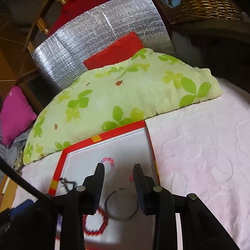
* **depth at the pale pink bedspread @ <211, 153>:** 7 in.
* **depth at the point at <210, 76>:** 10 in.
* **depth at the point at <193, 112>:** 11 in.
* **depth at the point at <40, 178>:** 13 in.
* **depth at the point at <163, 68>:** 12 in.
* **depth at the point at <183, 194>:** 6 in.
